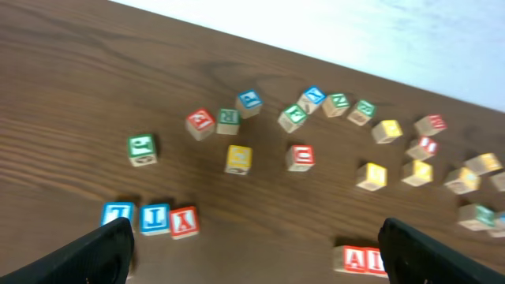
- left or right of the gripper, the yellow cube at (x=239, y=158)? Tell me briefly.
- left
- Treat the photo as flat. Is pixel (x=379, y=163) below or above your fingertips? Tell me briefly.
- In the photo, pixel (x=379, y=163) is above the fingertips.
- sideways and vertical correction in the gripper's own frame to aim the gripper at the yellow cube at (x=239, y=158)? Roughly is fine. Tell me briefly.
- It's 0.02 metres left and 0.10 metres down.
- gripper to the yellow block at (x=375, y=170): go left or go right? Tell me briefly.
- right
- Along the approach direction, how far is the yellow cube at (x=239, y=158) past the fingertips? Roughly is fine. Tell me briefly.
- 0.23 metres forward.
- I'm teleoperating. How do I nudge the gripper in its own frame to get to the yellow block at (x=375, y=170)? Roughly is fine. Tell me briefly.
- You'd move 0.19 metres right, 0.14 metres down and 0.26 metres forward.
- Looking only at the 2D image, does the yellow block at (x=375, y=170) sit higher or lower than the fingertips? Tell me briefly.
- In the 2D image, the yellow block at (x=375, y=170) appears higher than the fingertips.
